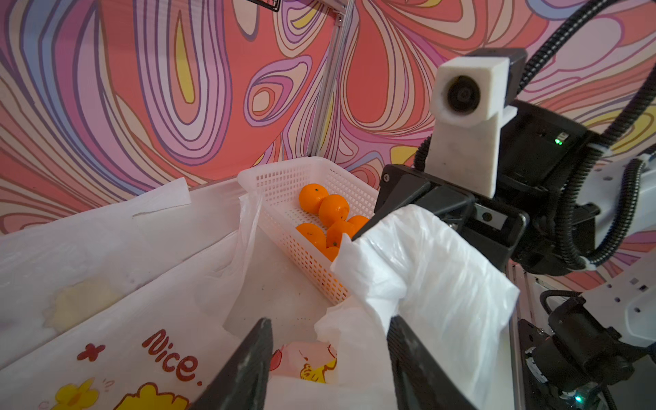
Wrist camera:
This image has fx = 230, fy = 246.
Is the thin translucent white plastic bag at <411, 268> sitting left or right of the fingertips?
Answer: right
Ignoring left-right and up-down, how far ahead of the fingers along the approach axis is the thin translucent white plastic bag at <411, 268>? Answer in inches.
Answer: approximately 1.0 in
